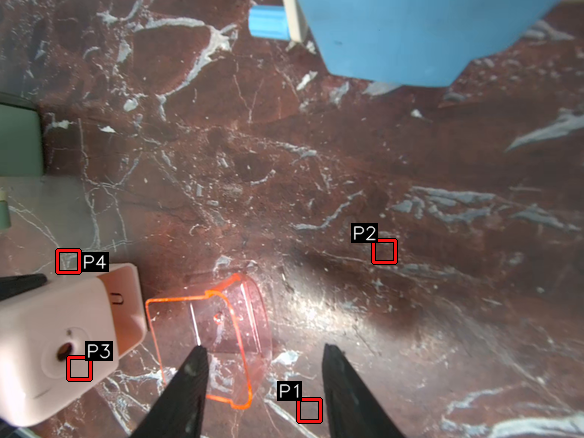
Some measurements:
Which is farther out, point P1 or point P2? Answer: point P1
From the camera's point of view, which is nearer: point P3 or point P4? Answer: point P3
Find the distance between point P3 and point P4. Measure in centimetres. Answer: 11.8cm
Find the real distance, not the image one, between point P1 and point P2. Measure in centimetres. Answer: 9.6cm
